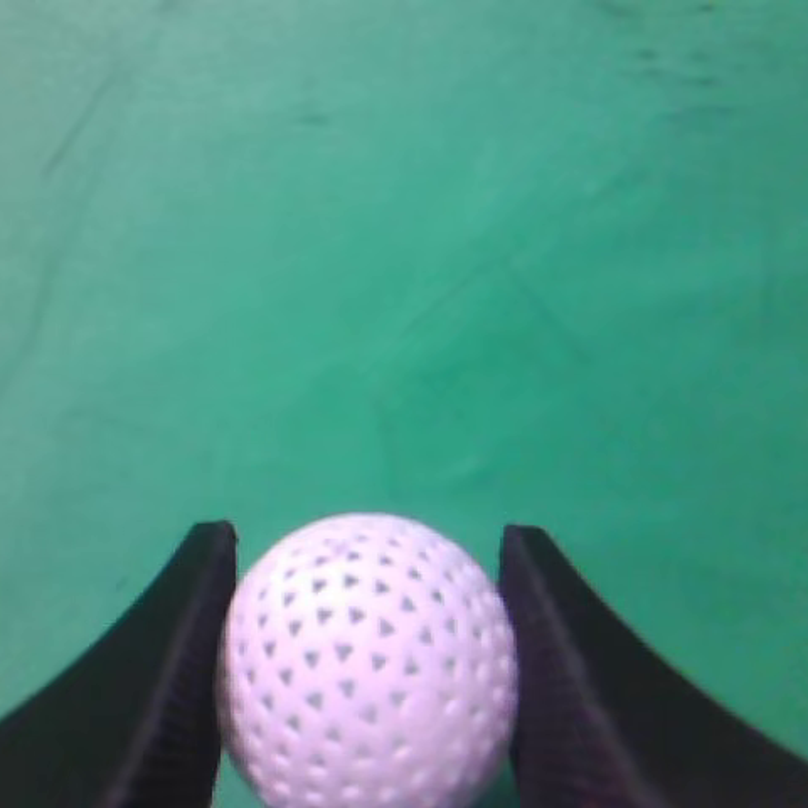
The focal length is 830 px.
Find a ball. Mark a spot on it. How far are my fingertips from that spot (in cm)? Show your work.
Where the fingertips would meet: pixel (374, 593), depth ~ 12.0 cm
Ball: pixel (367, 674), depth ~ 9.1 cm
Ahead = object depth - fingertip depth = 9.1 - 12.0 = -2.9 cm
Right of the fingertips ~ -0.1 cm
Down from the fingertips ~ 0.1 cm
Distance = sqrt(ahead**2 + right**2 + down**2) = sqrt((-2.9)**2 + (-0.1)**2 + 0.1**2) = 2.9 cm
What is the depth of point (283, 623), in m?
0.095
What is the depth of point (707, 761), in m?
0.067
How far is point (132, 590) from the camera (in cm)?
17.9
